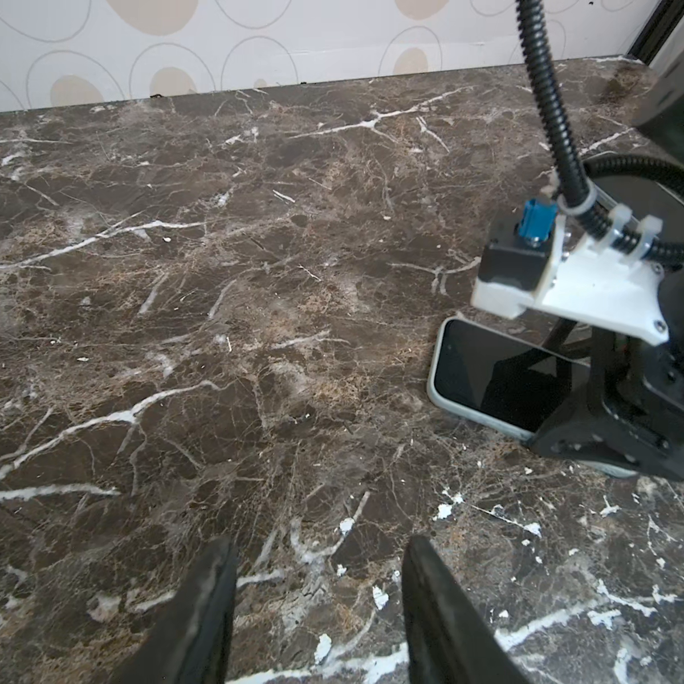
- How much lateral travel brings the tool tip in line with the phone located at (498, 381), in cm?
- 13.7 centimeters to the right
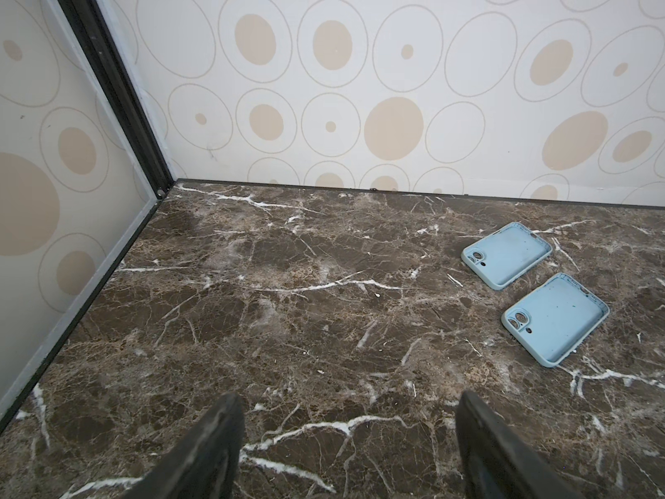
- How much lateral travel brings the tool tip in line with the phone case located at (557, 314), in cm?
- 28.6 centimeters to the right
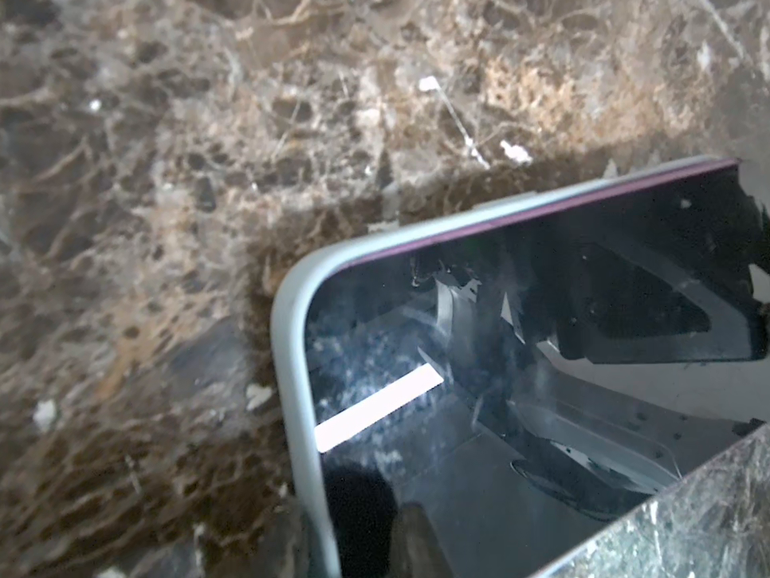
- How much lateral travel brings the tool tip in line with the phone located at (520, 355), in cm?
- 3.8 centimeters to the right
